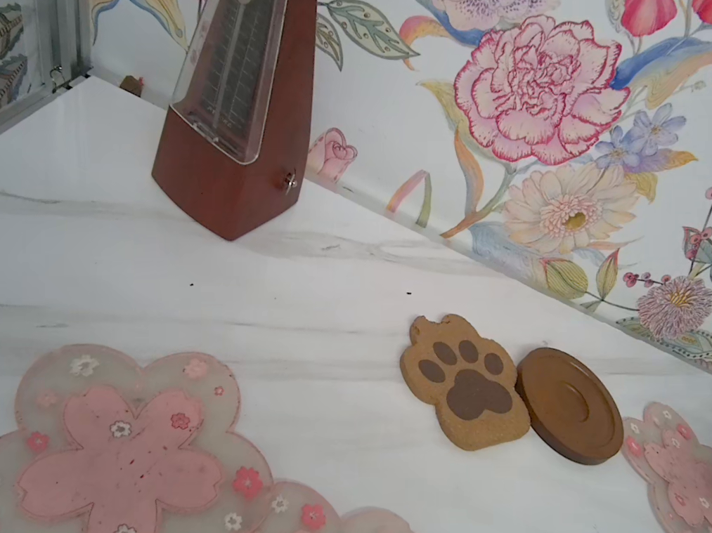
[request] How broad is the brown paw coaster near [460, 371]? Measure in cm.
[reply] about 12.4 cm
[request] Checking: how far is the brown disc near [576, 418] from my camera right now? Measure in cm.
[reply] about 42.5 cm
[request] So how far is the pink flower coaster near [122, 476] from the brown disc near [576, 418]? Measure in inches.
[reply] about 14.2 in
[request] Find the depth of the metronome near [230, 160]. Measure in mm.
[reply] about 362 mm
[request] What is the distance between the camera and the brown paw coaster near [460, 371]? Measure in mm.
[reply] about 404 mm
